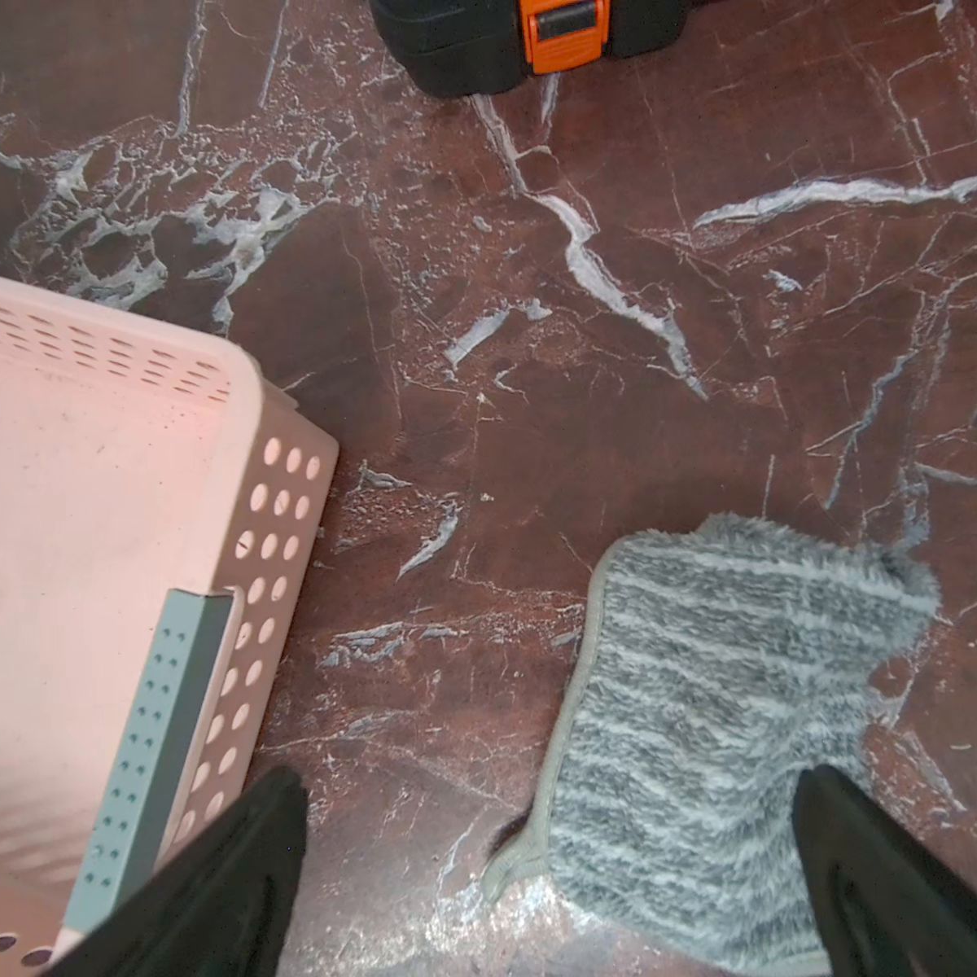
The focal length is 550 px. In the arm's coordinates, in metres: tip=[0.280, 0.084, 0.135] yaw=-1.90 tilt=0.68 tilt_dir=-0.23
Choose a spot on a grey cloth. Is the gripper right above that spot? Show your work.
Grey cloth: pixel (742, 628)
Spot straight below the gripper: (572, 697)
Offset right in the picture ~ 0.053 m
Offset up in the picture ~ 0.024 m
Picture right, in the arm's axes = (cos(yaw), sin(yaw)) = (cos(-1.90), sin(-1.90)) = (-0.323, -0.946)
Picture up, in the arm's axes = (-sin(yaw), cos(yaw)) = (0.946, -0.323)
Move = offset right * picture right + offset up * picture up = 0.053 * (-0.323, -0.946) + 0.024 * (0.946, -0.323) = (0.006, -0.058) m
Goal = tip + move = (0.280, 0.084) + (0.006, -0.058) = (0.286, 0.026) m
Length of the move = sqrt(0.006**2 + (-0.058)**2) = 0.058 m
Lined up (within 0.02 m)? 0.058 >= 0.02, so no
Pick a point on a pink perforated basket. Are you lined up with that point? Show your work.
Pink perforated basket: pixel (42, 456)
Spot straight below the gripper: (572, 697)
Offset right in the picture ~ -0.234 m
Offset up in the picture ~ 0.088 m
Picture right, in the arm's axes = (cos(yaw), sin(yaw)) = (cos(-1.90), sin(-1.90)) = (-0.323, -0.946)
Picture up, in the arm's axes = (-sin(yaw), cos(yaw)) = (0.946, -0.323)
Move = offset right * picture right + offset up * picture up = -0.234 * (-0.323, -0.946) + 0.088 * (0.946, -0.323) = (0.159, 0.193) m
Goal = tip + move = (0.280, 0.084) + (0.159, 0.193) = (0.439, 0.277) m
Length of the move = sqrt(0.159**2 + 0.193**2) = 0.250 m
Lined up (within 0.02 m)? 0.250 >= 0.02, so no
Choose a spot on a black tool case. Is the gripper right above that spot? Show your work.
Black tool case: pixel (455, 42)
Spot straight below the gripper: (572, 697)
Offset right in the picture ~ -0.047 m
Offset up in the picture ~ 0.237 m
Picture right, in the arm's axes = (cos(yaw), sin(yaw)) = (cos(-1.90), sin(-1.90)) = (-0.323, -0.946)
Picture up, in the arm's axes = (-sin(yaw), cos(yaw)) = (0.946, -0.323)
Move = offset right * picture right + offset up * picture up = -0.047 * (-0.323, -0.946) + 0.237 * (0.946, -0.323) = (0.239, -0.032) m
Goal = tip + move = (0.280, 0.084) + (0.239, -0.032) = (0.519, 0.052) m
Length of the move = sqrt(0.239**2 + (-0.032)**2) = 0.241 m
Lined up (within 0.02 m)? 0.241 >= 0.02, so no
